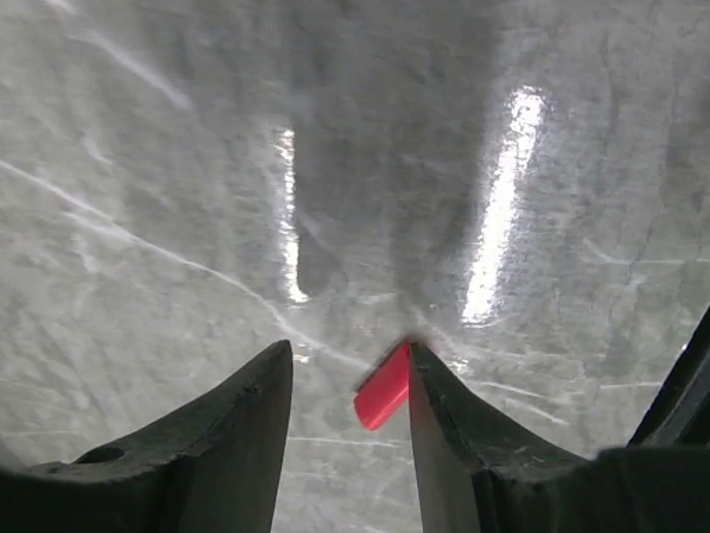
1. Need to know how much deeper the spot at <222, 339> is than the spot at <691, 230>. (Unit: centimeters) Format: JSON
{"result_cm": 3.9}
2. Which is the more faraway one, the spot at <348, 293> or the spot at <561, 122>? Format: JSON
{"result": "spot at <348, 293>"}
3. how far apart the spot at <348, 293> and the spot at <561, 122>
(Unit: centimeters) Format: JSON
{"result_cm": 7.1}
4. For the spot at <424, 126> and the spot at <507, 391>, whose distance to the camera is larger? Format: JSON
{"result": "spot at <507, 391>"}
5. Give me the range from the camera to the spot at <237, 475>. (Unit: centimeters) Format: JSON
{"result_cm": 9.3}
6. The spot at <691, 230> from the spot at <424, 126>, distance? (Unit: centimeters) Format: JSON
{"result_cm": 7.2}
